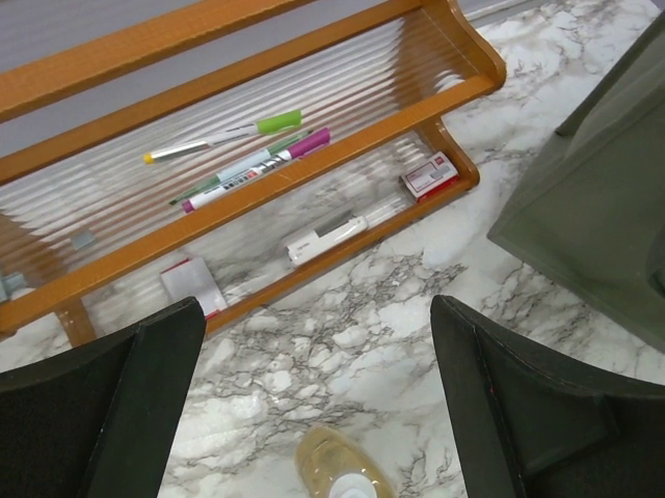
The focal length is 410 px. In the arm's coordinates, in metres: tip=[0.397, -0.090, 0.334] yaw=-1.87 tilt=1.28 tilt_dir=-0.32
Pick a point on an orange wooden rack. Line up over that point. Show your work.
Orange wooden rack: pixel (311, 176)
Spot straight below the gripper: (312, 386)
Offset right in the picture ≈ -0.004 m
Offset up in the picture ≈ 0.158 m
Picture right, in the arm's axes = (cos(yaw), sin(yaw)) = (cos(-1.87), sin(-1.87)) = (-0.295, -0.956)
Picture up, in the arm's axes = (-sin(yaw), cos(yaw)) = (0.956, -0.295)
Move = offset right × picture right + offset up × picture up = -0.004 × (-0.295, -0.956) + 0.158 × (0.956, -0.295) = (0.152, -0.043) m
Target = tip + move = (0.397, -0.090) + (0.152, -0.043) = (0.549, -0.133) m
Length of the move = √(0.152² + (-0.043)²) = 0.158 m
Lined up before the move (within 0.02 m)? 0.158 ≥ 0.02, so no
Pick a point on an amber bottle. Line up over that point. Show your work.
Amber bottle: pixel (335, 472)
Spot straight below the gripper: (312, 386)
Offset right in the picture ≈ 0.015 m
Offset up in the picture ≈ -0.070 m
Picture right, in the arm's axes = (cos(yaw), sin(yaw)) = (cos(-1.87), sin(-1.87)) = (-0.295, -0.956)
Picture up, in the arm's axes = (-sin(yaw), cos(yaw)) = (0.956, -0.295)
Move = offset right × picture right + offset up × picture up = 0.015 × (-0.295, -0.956) + (-0.070) × (0.956, -0.295) = (-0.071, 0.006) m
Target = tip + move = (0.397, -0.090) + (-0.071, 0.006) = (0.326, -0.084) m
Length of the move = √((-0.071)² + 0.006²) = 0.071 m
Lined up before the move (within 0.02 m)? 0.071 ≥ 0.02, so no
